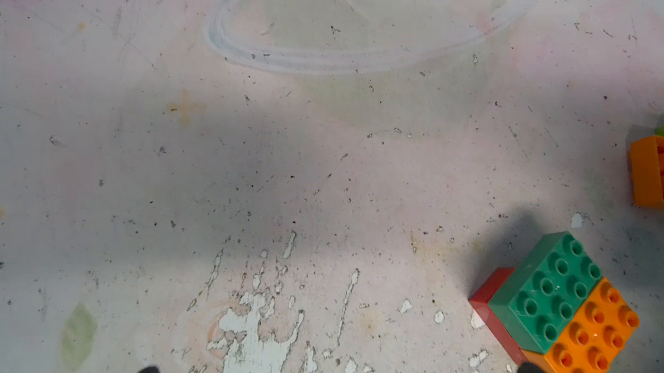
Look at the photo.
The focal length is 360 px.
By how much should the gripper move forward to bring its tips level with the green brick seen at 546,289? 9.1 centimetres
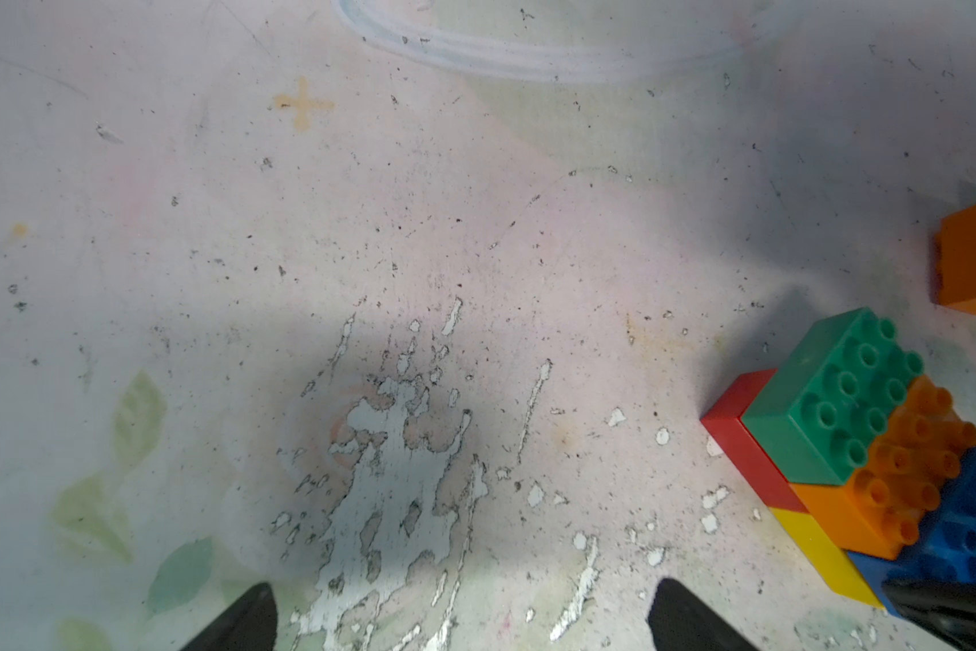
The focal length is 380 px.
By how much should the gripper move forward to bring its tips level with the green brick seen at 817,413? 5.0 centimetres
